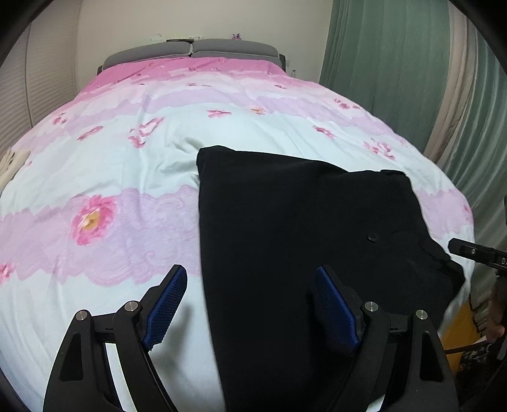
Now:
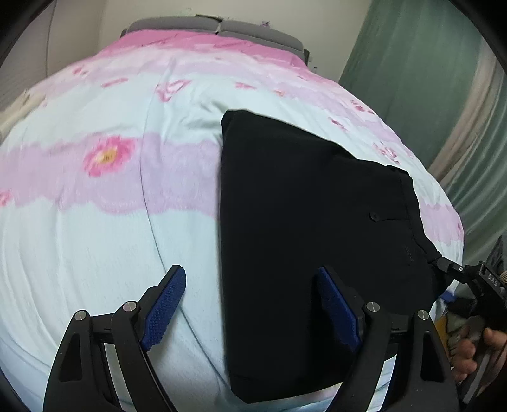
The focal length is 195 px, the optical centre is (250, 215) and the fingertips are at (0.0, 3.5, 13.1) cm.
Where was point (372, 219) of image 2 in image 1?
[370, 240]
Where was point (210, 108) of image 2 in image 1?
[185, 147]
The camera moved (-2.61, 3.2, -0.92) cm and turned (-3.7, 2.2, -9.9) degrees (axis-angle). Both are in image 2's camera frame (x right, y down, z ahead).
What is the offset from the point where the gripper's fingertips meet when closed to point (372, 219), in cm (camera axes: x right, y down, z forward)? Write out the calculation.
In image 1: (370, 240)
Lens distortion: too large to triangulate
Depth ≈ 18.3 cm
Right of the camera ≈ 13.2 cm
Down from the camera ≈ 0.4 cm
From the fingertips = (right, down, depth) - fingertips = (13.2, 0.4, 18.3) - (0.0, 3.5, 13.1) = (13.2, -3.1, 5.2) cm
If I closed now, would that point be between the fingertips? no
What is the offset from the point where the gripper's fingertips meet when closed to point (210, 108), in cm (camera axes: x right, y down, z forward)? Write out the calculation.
In image 1: (185, 147)
Lens distortion: significant, but it mostly cancels in the depth
Without the rotation = (185, 147) rotated by (3.7, -2.2, 9.9) degrees = (189, 120)
Parallax in x = 189 - 210 = -21 px
Pixels from centre = 189 - 250 = -61 px
Depth = (focal length × move right - pixels from centre × move ahead) / parallax = (195 × (-2.61) - (-61) × (-0.92)) / (-21) = (-508.95 - 56.12) / (-21) = -565.07 / (-21) = 26.9 cm
Right of the camera ≈ -6.3 cm
Down from the camera ≈ -16.8 cm
From the fingertips = (right, down, depth) - fingertips = (-6.3, -16.8, 26.9) - (0.0, 3.5, 13.1) = (-6.3, -20.3, 13.8) cm
If I closed now, would that point be between the fingertips? no
